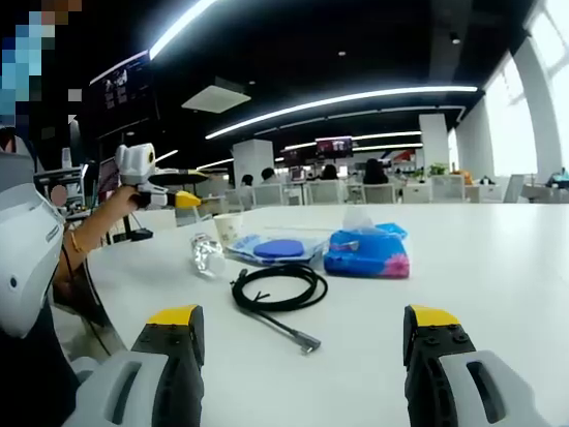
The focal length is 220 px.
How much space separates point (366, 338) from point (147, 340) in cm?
19.0

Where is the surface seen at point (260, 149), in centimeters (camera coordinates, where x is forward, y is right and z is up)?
(511.9, -59.2, 154.1)

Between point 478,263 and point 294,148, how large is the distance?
5062 mm

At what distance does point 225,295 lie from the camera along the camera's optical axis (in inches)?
11.90

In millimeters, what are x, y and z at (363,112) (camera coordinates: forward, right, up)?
(4530, 1837, 2387)

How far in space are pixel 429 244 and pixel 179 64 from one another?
3.622 meters

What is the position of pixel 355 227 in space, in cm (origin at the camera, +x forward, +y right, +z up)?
(34.9, 11.7, -2.4)

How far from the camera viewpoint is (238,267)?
41.5 centimetres

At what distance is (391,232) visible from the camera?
0.325 metres

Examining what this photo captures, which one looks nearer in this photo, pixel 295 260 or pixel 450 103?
pixel 295 260

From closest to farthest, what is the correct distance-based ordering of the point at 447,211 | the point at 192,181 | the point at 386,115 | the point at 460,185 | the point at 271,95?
the point at 192,181, the point at 447,211, the point at 460,185, the point at 271,95, the point at 386,115

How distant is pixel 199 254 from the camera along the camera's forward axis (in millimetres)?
373

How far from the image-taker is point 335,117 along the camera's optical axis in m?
4.855

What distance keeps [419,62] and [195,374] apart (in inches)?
159.72

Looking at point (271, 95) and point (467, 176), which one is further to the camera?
point (271, 95)

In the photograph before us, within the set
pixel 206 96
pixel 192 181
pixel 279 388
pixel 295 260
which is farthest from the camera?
pixel 206 96

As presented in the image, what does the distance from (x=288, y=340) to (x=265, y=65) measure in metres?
3.667

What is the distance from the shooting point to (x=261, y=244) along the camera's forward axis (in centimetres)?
49.4

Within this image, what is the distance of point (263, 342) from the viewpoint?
19.3 centimetres

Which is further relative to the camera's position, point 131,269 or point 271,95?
point 271,95

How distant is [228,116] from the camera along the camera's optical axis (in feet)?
15.077

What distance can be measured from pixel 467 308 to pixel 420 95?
4.943 metres

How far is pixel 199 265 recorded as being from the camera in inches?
14.61
